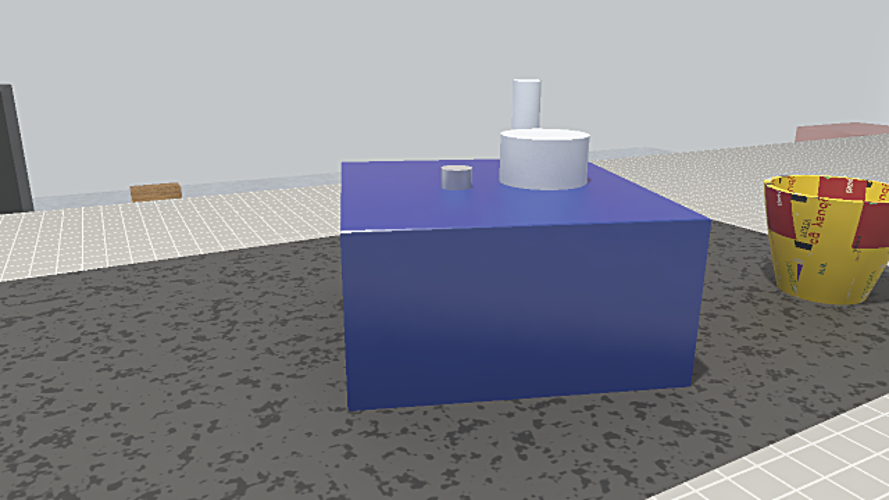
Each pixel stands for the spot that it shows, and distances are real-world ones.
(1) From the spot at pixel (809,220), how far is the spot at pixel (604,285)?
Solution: 175 millimetres
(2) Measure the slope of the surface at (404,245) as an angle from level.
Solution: 90°
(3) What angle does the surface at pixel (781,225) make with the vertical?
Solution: 13°
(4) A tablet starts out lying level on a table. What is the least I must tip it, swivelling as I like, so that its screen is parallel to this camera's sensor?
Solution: 73°
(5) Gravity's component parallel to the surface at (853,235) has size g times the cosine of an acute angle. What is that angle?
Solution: 13°
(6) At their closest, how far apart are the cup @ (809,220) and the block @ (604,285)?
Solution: 101 millimetres
